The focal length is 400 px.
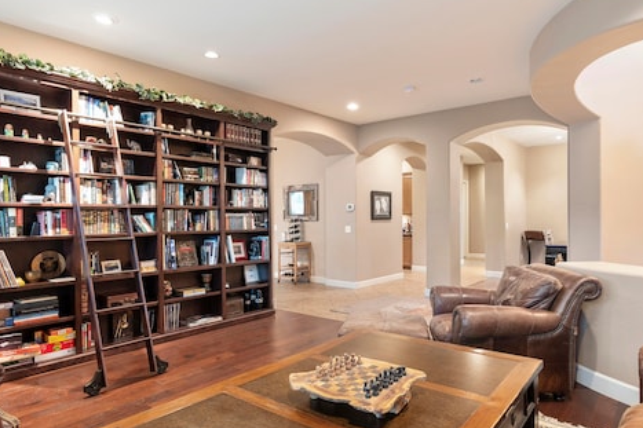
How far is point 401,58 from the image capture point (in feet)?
13.4

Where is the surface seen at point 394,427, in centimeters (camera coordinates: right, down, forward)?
(25, 73, 131)

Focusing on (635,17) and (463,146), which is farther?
(463,146)

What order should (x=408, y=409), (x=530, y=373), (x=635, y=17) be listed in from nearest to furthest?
(x=408, y=409)
(x=530, y=373)
(x=635, y=17)

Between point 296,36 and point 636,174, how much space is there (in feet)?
14.3

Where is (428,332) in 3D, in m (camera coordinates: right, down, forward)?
(0.81, 0.89, 2.89)

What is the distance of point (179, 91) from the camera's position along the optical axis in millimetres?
4733

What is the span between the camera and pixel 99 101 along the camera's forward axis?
4057 mm

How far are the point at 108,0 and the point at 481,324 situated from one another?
11.6ft

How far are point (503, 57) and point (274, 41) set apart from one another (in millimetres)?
2264

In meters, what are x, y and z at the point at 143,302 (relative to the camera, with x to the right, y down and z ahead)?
(-1.50, 0.76, 3.53)

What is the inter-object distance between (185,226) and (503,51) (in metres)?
3.80

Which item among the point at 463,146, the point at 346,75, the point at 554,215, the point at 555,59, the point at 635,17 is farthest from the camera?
the point at 554,215

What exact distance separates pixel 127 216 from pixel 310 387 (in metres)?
2.82

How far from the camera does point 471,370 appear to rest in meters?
1.80

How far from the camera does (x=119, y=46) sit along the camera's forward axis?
4.01 meters

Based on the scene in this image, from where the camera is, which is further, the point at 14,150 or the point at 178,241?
the point at 178,241

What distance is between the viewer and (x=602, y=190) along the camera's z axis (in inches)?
177

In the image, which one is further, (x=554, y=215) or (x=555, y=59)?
(x=554, y=215)

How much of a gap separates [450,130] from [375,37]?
2.77 meters

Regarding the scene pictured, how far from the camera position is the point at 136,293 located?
168 inches

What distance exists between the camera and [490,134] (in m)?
7.59

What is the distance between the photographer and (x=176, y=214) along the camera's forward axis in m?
4.55
